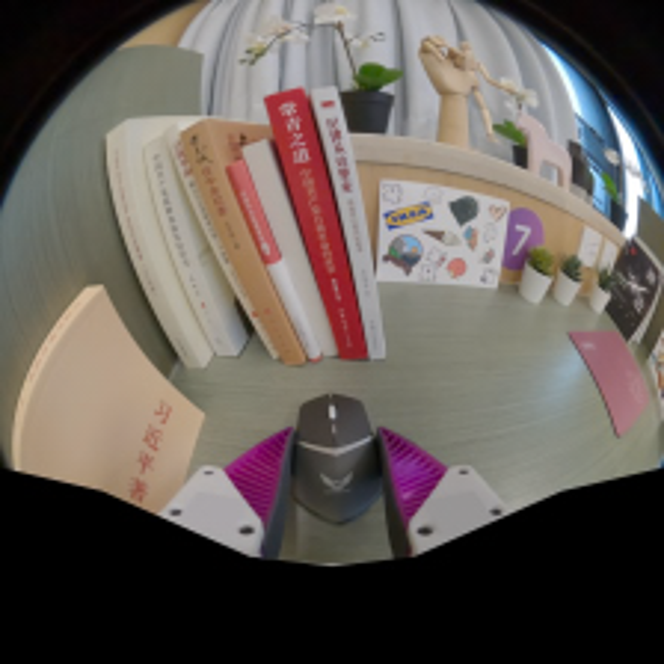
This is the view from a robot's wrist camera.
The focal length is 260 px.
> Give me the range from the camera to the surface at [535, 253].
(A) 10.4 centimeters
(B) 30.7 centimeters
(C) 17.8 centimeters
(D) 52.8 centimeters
(B)
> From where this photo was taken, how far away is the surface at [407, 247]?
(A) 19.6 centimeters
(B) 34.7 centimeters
(B)
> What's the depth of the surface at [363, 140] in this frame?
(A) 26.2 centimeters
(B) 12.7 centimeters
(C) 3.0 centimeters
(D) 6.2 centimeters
(A)
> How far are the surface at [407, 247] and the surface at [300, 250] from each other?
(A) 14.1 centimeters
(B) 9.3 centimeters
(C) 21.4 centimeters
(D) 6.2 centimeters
(C)
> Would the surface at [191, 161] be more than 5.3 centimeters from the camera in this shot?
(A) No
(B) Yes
(B)
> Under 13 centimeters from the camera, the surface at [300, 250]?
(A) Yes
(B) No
(B)
